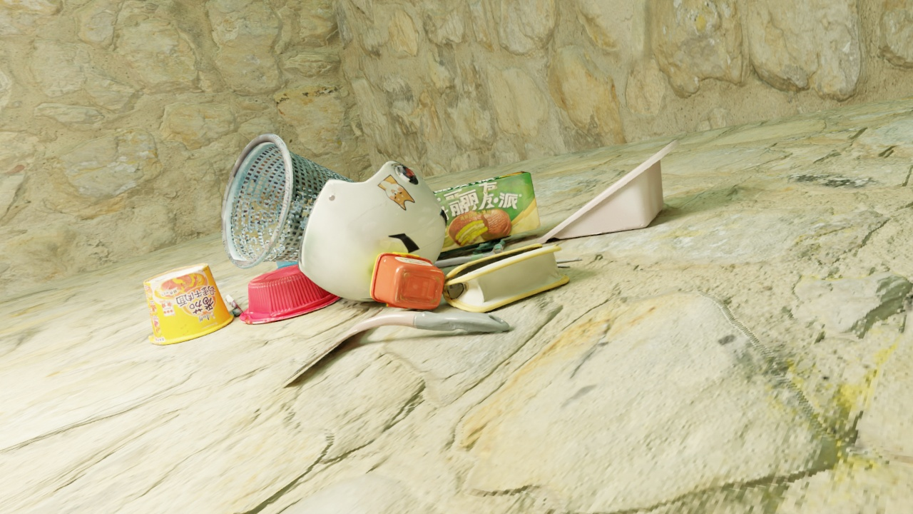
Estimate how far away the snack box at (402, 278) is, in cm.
94.2
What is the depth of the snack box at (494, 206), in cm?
128.4
